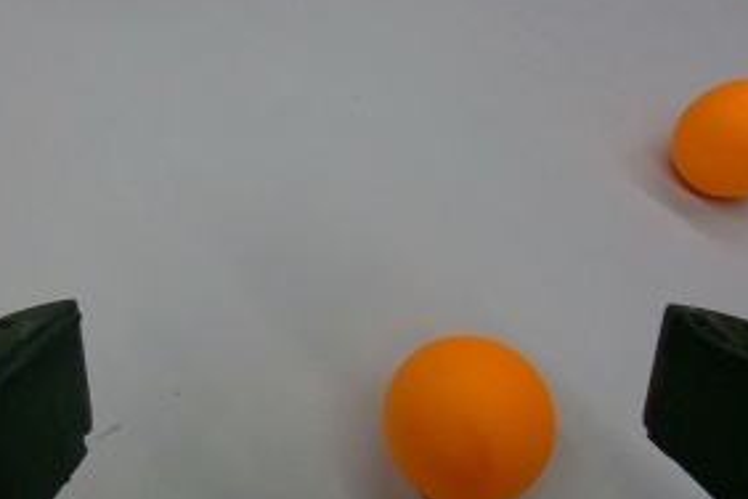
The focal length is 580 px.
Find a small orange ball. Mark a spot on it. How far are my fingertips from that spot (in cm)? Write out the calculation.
Where the fingertips would meet: pixel (363, 319), depth ~ 11.2 cm
Small orange ball: pixel (468, 399), depth ~ 12.4 cm
Ahead = object depth - fingertip depth = 12.4 - 11.2 = 1.2 cm
Right of the fingertips ~ 2.3 cm
Down from the fingertips ~ 1.8 cm
Total distance = sqrt(ahead**2 + right**2 + down**2) = sqrt(1.2**2 + 2.3**2 + 1.8**2) = 3.2 cm
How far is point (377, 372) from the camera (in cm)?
16.4
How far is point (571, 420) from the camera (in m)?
0.161
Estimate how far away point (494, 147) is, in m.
0.216
